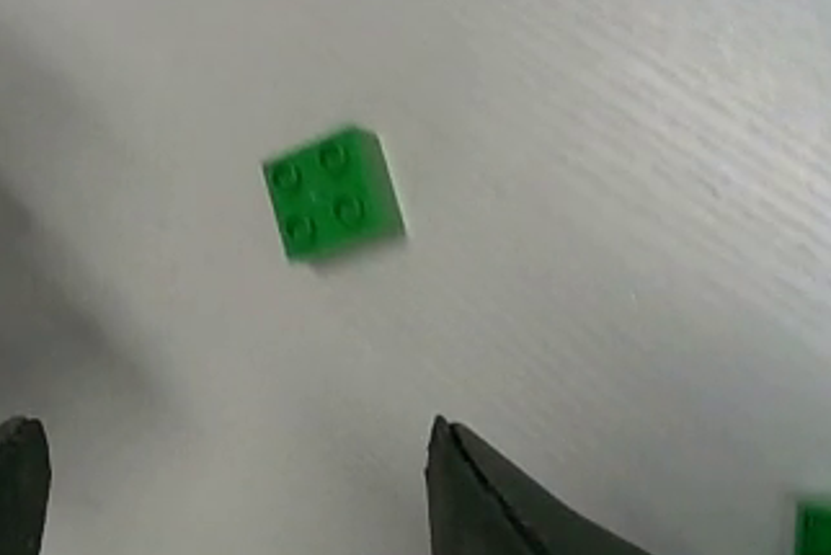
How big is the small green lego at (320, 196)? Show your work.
True size ~ 3.5 cm
Endpoints: (275, 210), (389, 176)
Size in pixels = sqrt((389 - 275)**2 + (210 - 176)**2) = 119 px
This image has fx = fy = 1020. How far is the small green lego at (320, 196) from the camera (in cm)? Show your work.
Distance = focal length * true size / size in pixels = 1020 * 3.5 / 119 = 30.0 cm
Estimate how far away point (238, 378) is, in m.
0.33
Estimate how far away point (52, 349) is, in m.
0.37
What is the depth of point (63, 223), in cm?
36.4
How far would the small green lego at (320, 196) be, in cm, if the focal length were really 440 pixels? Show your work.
Distance = focal length * true size / size in pixels = 440 * 3.5 / 119 = 12.9 cm
